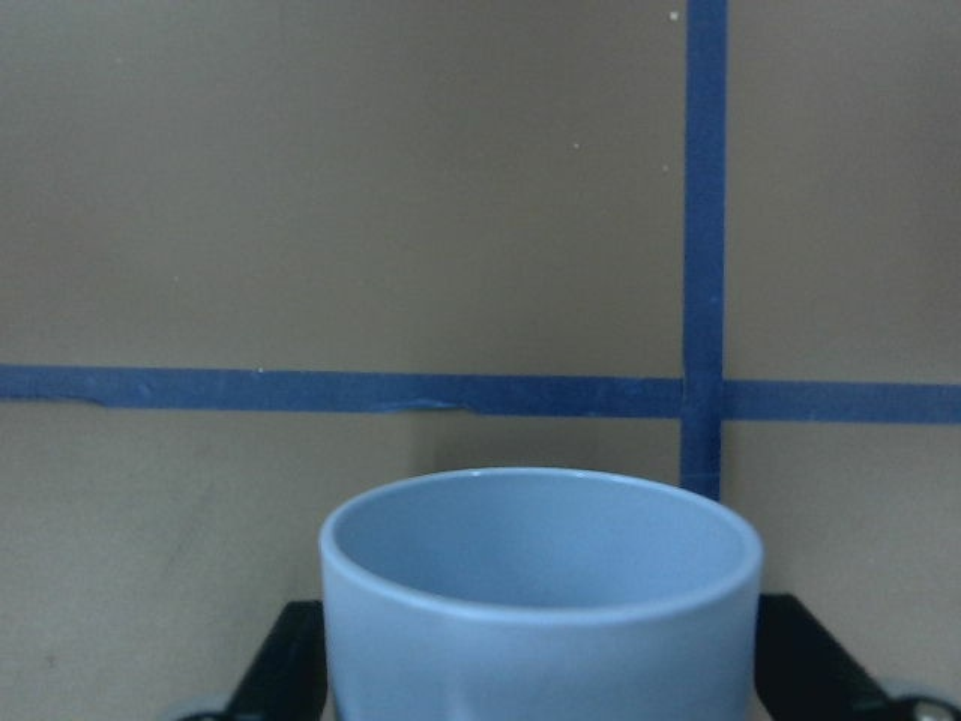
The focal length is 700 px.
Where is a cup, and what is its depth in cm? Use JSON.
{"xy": [496, 594], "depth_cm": 15.6}
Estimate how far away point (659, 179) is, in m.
0.166
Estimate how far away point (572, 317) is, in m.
0.167
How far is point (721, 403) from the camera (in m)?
0.167
